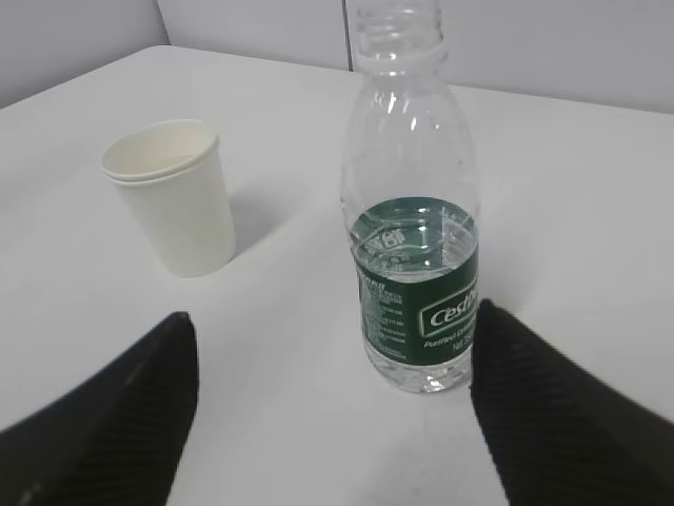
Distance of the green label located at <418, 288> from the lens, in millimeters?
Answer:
Maybe 210 millimeters.
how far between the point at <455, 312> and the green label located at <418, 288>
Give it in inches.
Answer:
I'd say 1.0 inches.
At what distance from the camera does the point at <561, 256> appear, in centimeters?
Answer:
It's roughly 31.8 centimeters from the lens.
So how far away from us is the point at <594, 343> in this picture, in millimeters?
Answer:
264 millimeters, roughly.
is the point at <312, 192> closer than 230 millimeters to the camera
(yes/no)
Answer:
no
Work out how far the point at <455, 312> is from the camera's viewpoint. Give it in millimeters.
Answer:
The camera is 223 millimeters from the point at <455, 312>.
